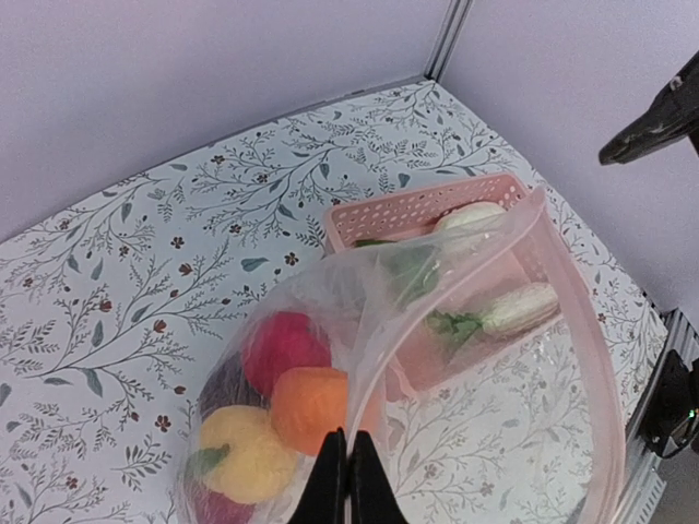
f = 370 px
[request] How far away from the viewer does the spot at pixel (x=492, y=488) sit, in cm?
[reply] approximately 33.5 cm
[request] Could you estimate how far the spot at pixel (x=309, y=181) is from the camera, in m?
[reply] approximately 0.508 m
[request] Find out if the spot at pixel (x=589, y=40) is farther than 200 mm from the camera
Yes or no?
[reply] yes
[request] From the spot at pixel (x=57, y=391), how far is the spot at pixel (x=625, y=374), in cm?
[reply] approximately 75.3 cm
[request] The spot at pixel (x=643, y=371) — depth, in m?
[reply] approximately 0.449 m
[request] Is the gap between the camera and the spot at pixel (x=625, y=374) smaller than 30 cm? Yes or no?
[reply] no
